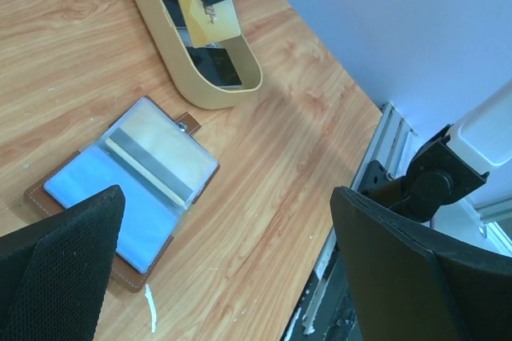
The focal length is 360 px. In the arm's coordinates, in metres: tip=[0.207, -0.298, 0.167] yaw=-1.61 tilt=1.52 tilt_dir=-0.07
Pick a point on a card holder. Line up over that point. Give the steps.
Card holder: pixel (126, 275)
Where the gripper would land: (108, 279)
Error right in the picture ≈ 0.008 m
Error up in the picture ≈ 0.000 m
Picture right, in the arm's axes = (cos(yaw), sin(yaw)) = (cos(-1.61), sin(-1.61)) = (-0.039, -0.999)
Picture up, in the arm's axes = (-sin(yaw), cos(yaw)) = (0.999, -0.039)
Move = error right × picture right + error up × picture up = 0.008 × (-0.039, -0.999) + 0.000 × (0.999, -0.039) = (0.000, -0.008) m
Target = tip + move = (0.207, -0.298) + (0.000, -0.008) = (0.207, -0.306) m
Length of the move = √(0.000² + (-0.008)²) = 0.008 m
Lined up already (within 0.02 m)? 0.008 < 0.02, so yes
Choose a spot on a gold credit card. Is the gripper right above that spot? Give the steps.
Gold credit card: pixel (211, 21)
Where the gripper would land: (108, 279)
Error right in the picture ≈ 0.031 m
Error up in the picture ≈ 0.254 m
Picture right, in the arm's axes = (cos(yaw), sin(yaw)) = (cos(-1.61), sin(-1.61)) = (-0.039, -0.999)
Picture up, in the arm's axes = (-sin(yaw), cos(yaw)) = (0.999, -0.039)
Move = error right × picture right + error up × picture up = 0.031 × (-0.039, -0.999) + 0.254 × (0.999, -0.039) = (0.253, -0.041) m
Target = tip + move = (0.207, -0.298) + (0.253, -0.041) = (0.460, -0.339) m
Length of the move = √(0.253² + (-0.041)²) = 0.256 m
Lined up (within 0.02 m)? 0.256 ≥ 0.02, so no
